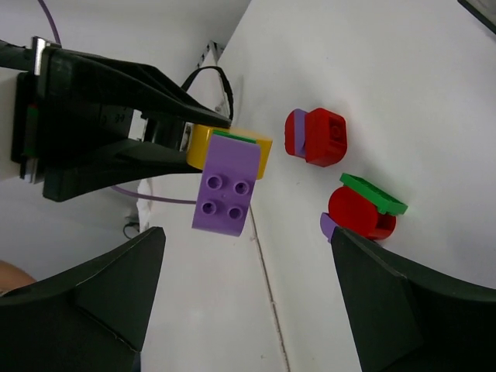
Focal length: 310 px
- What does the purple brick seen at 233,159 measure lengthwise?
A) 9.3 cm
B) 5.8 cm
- B
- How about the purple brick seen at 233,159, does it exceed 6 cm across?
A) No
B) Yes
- A
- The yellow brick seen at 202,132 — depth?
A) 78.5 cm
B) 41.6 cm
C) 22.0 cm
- C
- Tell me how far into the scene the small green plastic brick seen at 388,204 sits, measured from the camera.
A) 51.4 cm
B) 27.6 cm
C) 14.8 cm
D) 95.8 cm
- B
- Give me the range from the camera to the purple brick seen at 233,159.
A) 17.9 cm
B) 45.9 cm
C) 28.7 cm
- A
